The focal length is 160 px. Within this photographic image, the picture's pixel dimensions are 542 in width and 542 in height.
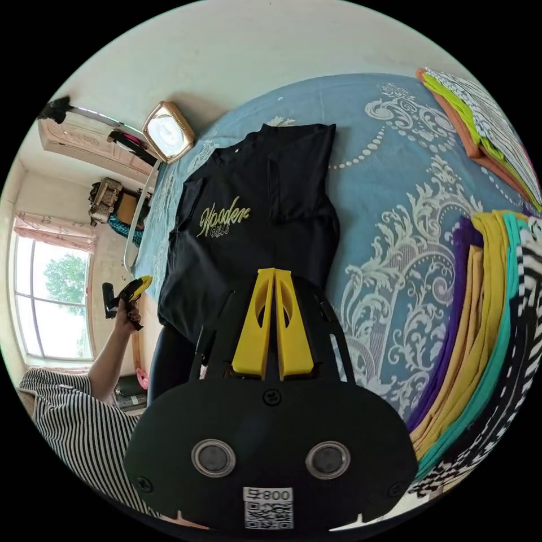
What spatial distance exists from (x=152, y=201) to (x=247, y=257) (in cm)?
154.2

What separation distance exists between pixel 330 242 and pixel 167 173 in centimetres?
167.8

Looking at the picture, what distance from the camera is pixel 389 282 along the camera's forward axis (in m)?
0.265

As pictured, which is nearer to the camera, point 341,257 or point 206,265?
point 341,257

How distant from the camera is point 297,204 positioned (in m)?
0.385

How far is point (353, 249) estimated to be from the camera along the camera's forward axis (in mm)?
313

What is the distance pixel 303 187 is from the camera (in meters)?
0.383

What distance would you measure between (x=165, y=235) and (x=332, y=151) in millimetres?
1006

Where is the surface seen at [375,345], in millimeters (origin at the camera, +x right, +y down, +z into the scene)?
(204, 139, 260)

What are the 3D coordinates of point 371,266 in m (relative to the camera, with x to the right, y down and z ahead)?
(0.202, -0.018, 0.287)

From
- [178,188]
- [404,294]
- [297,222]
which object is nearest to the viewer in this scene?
[404,294]

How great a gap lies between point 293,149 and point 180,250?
0.646 m

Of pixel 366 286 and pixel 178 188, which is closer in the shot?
pixel 366 286

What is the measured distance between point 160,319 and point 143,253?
81.8cm

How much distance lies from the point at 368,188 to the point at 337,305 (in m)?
0.285

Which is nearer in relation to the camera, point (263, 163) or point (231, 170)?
point (263, 163)

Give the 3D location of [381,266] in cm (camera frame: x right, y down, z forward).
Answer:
(22.0, -1.8, 27.7)

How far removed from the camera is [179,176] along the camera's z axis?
934 millimetres

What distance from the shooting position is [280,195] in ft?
1.384

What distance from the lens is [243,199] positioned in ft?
1.649

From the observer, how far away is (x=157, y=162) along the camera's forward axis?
3.674ft

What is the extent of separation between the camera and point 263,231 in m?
0.437

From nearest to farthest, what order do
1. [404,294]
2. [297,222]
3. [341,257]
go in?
[404,294] → [341,257] → [297,222]
